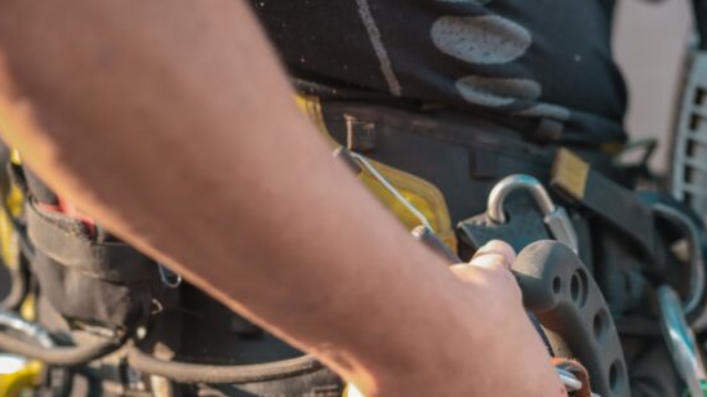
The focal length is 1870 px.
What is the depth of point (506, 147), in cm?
105.6
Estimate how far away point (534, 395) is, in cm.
82.3
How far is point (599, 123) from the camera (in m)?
1.13
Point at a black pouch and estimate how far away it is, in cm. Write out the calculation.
Pixel: (93, 273)
Opposite edges: (26, 231), (158, 312)
Apparent size = sqrt((158 - 26)^2 + (312 - 231)^2) = 155 px
Actual size ≈ 8.6 cm
Depth = focal length * actual size / apparent size = 1870 * 8.6 / 155 = 103.8 cm
